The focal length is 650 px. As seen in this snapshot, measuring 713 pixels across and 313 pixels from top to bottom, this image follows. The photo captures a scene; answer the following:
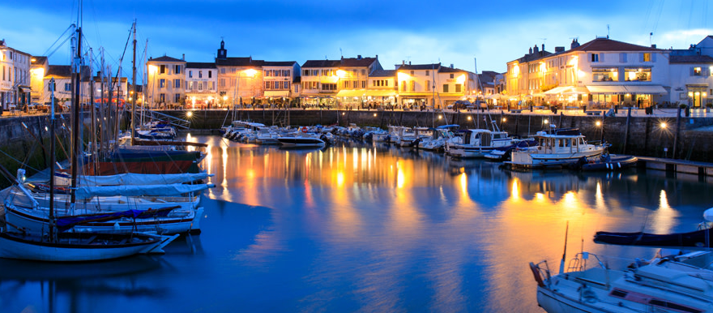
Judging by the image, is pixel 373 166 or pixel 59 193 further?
pixel 373 166

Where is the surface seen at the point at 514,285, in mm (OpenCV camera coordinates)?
(4208, 3438, 17494)

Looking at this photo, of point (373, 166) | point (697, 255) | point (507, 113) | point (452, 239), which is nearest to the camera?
point (697, 255)

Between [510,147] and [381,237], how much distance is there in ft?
101

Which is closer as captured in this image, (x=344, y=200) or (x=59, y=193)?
(x=59, y=193)

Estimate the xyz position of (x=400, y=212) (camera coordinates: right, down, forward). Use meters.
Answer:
(1.94, 2.48, 28.83)

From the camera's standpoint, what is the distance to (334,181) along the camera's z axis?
39.9 meters

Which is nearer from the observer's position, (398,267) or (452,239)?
(398,267)

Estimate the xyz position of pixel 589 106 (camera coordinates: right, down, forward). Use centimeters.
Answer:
(2186, -467, 6201)

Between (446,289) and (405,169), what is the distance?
29754mm

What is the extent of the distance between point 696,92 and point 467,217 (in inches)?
1952

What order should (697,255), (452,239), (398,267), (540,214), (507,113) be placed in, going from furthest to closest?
(507,113), (540,214), (452,239), (398,267), (697,255)

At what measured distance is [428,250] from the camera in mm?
21575

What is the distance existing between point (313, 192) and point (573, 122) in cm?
2856

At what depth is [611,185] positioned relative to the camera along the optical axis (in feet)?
122

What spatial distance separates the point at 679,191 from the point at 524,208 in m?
9.89

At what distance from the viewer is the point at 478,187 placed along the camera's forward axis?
121 feet

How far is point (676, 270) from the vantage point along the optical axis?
13459 millimetres

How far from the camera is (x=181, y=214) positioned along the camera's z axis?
870 inches

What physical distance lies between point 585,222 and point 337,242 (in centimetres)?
1049

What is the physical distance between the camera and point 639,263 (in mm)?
14514

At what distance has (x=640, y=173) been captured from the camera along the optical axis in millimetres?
41707

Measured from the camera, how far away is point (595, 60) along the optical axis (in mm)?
67207
